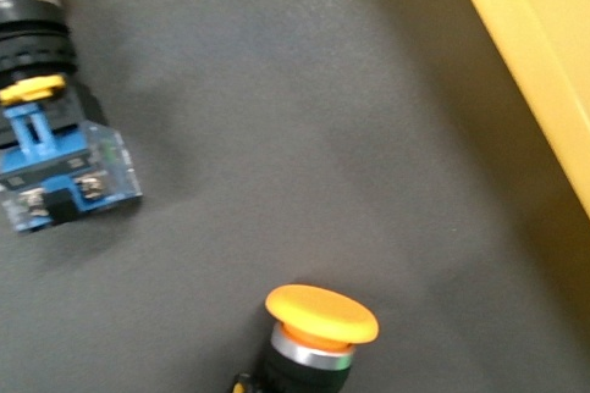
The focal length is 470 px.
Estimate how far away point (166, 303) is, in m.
0.174
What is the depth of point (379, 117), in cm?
17.0
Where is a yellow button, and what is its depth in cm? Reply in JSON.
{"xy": [320, 319], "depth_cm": 14.7}
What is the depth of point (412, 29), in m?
0.165
